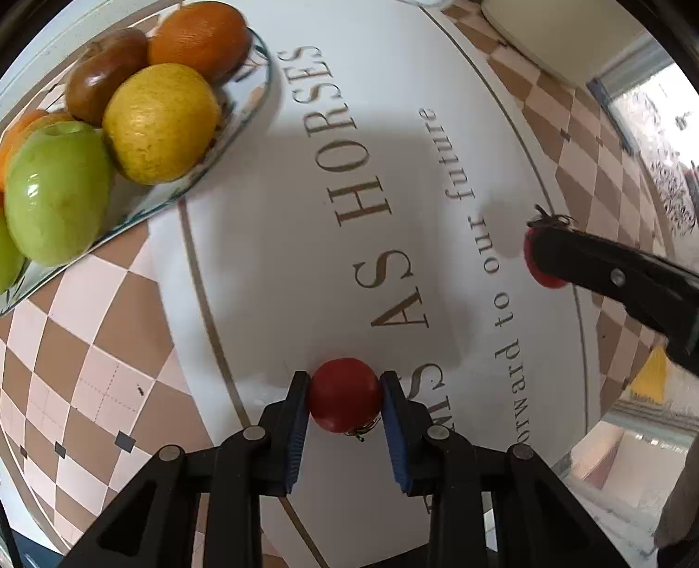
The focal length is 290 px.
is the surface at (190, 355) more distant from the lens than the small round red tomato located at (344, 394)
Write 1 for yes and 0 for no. 1
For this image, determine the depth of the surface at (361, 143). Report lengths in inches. 5.9 in.
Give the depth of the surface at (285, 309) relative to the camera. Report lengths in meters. 0.139 m.
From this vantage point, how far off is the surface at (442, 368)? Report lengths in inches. 5.8 in.
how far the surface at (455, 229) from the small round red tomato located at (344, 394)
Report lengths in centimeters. 11.0 cm.
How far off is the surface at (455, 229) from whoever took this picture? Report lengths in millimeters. 155 mm.
